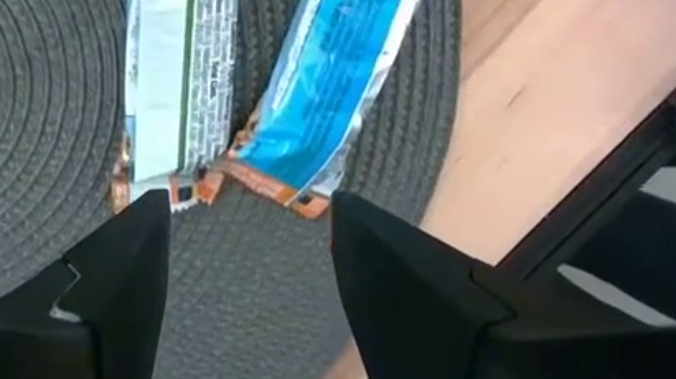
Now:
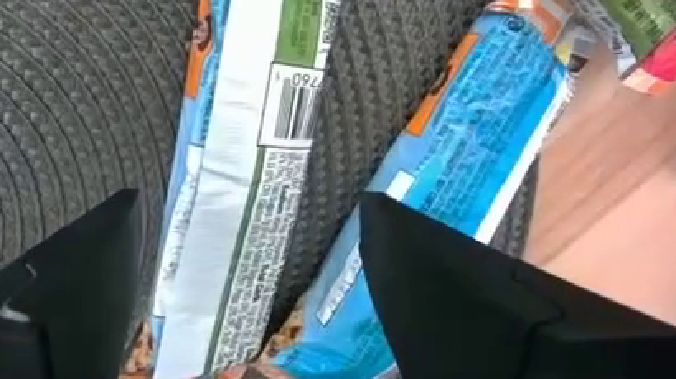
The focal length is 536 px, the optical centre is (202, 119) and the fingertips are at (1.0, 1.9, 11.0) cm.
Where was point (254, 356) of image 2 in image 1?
[223, 152]
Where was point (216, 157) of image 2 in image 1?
out of view
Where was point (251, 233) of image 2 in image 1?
[197, 31]
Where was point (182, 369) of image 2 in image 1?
[158, 164]
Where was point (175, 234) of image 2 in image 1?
[131, 39]
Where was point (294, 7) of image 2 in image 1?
out of view
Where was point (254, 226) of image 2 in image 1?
[198, 24]
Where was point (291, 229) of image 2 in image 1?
[234, 28]
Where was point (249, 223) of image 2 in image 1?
[193, 21]
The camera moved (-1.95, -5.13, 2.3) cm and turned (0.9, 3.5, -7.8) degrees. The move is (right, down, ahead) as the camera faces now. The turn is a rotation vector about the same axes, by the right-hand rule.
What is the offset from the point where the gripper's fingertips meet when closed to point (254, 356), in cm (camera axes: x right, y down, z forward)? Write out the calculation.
Match in image 1: (223, 152)
Lens distortion: small
Without the rotation = (223, 152) rotated by (-0.9, -3.5, 7.8) degrees = (185, 161)
Parallax in y = 161 − 356 = -195 px
Pixels from centre = 161 − 119 = 42 px
Depth = (focal length × move down − pixels from centre × move ahead) / parallax = (536 × (-5.13) − 42 × 2.3) / (-195) = (-2749.68 − 96.6) / (-195) = -2846.28 / (-195) = 14.6 cm
Right of the camera = (x − centre x) × depth / focal length = (254 − 202) × 14.6 / 536 = 1.4 cm
Down from the camera = (y − centre y) × depth / focal length = (356 − 119) × 14.6 / 536 = 6.5 cm
From the fingertips = (right, down, depth) − fingertips = (1.4, 6.5, 14.6) − (1.0, 1.9, 11.0) = (0.4, 4.6, 3.6) cm
Between the fingers? no
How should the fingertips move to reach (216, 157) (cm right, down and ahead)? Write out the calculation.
Match in image 1: out of view, so can't triangulate
Estimated depth ≈ 12.3 cm
Right of the camera = (x − centre x) × depth / focal length = (216 − 202) × 12.3 / 536 = 0.3 cm
Down from the camera = (y − centre y) × depth / focal length = (157 − 119) × 12.3 / 536 = 0.9 cm
From the fingertips = (right, down, depth) − fingertips = (0.3, 0.9, 12.3) − (1.0, 1.9, 11.0) = (-0.7, -1.0, 1.3) cm
Between the fingers? no
